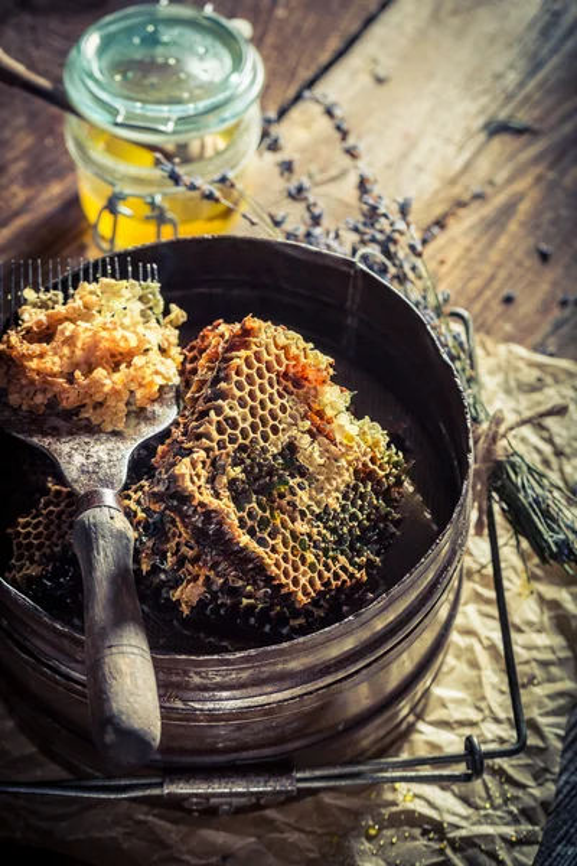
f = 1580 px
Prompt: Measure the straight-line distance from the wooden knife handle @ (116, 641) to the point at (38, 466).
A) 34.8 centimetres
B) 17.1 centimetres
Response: B

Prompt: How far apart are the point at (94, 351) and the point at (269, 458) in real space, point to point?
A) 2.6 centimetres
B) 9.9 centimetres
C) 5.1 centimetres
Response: B

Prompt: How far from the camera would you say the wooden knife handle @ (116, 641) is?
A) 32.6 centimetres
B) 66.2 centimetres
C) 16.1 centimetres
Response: B

